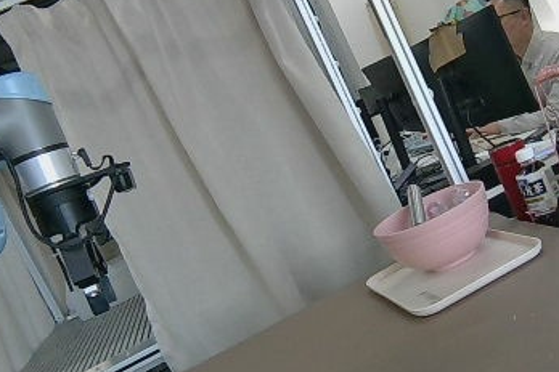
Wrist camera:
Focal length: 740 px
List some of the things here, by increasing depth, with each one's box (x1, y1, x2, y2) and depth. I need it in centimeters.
1. white tray: [366, 229, 541, 316]; 114.5 cm
2. pink bowl: [373, 181, 488, 271]; 115.0 cm
3. white bottle: [516, 144, 557, 218]; 124.6 cm

